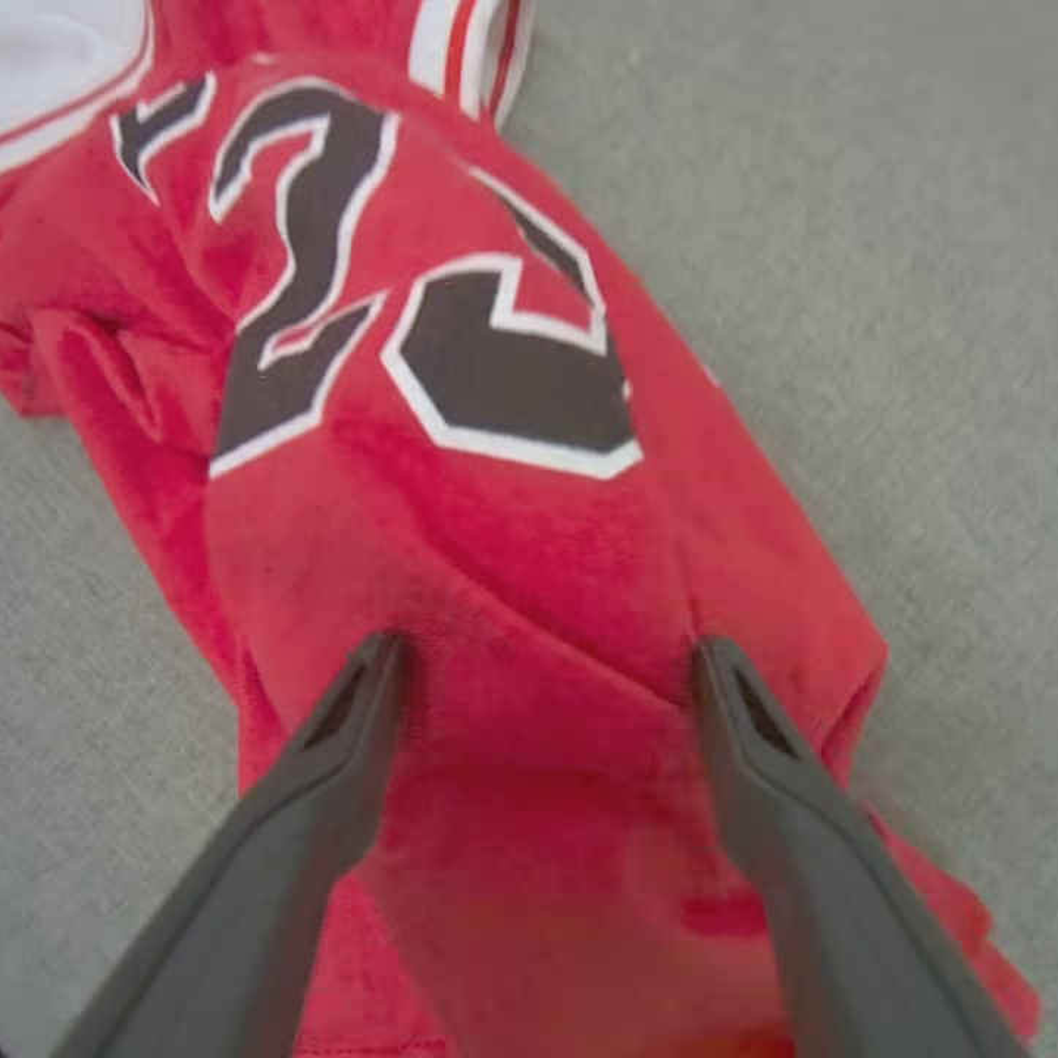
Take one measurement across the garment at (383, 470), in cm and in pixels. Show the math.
Physical span ≈ 12.3 cm
Opposite edges: (165, 590), (663, 318)
Span in the image = √((663 − 165)² + (590 − 318)²) = 567 px
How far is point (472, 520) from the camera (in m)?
0.096
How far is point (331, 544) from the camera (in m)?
0.102
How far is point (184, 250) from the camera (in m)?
0.140
